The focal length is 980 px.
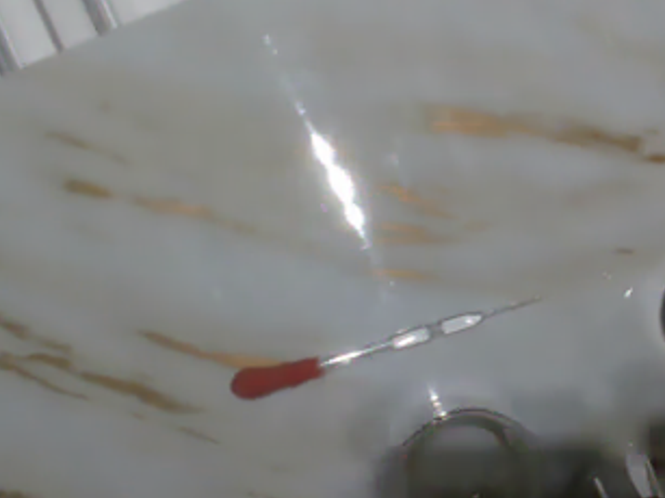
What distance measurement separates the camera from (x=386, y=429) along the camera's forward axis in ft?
1.445

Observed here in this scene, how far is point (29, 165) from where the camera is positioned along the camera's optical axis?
0.451 m

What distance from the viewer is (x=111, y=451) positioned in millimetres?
443

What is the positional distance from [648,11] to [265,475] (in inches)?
10.86

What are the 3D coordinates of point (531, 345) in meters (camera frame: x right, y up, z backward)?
(0.091, -0.044, -0.441)

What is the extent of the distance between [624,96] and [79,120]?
244 millimetres

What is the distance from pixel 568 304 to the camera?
442 millimetres

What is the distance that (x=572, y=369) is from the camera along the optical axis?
0.440 meters

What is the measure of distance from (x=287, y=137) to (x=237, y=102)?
26 millimetres

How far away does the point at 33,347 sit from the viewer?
1.467 feet

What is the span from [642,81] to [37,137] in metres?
0.271

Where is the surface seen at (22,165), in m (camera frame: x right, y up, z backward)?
(-0.131, 0.035, -0.452)

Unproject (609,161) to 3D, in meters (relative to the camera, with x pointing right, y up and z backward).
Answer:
(0.128, 0.041, -0.445)

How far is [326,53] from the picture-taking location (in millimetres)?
451

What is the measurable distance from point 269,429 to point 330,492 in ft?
0.128

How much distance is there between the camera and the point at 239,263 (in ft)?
1.465

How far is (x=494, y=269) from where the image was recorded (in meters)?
0.444

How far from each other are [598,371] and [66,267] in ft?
0.789
